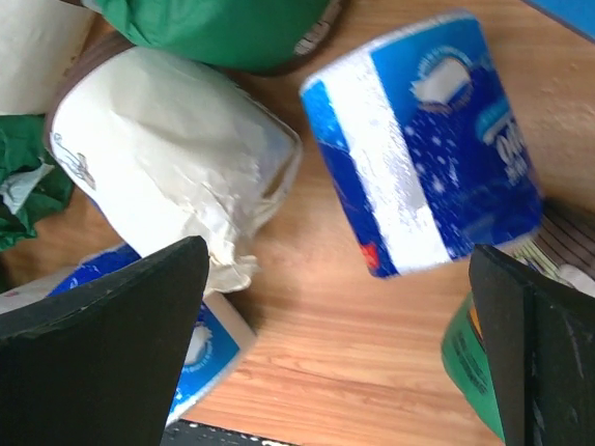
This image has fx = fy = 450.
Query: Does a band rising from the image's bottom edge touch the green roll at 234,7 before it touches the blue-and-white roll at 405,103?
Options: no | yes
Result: no
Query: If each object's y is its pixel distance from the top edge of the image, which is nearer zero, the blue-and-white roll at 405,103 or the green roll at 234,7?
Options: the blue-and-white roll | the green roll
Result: the green roll
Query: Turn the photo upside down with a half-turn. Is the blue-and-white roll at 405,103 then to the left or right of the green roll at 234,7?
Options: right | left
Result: left
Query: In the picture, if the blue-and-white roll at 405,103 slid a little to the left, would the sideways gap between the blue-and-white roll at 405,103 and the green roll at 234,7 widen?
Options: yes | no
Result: no
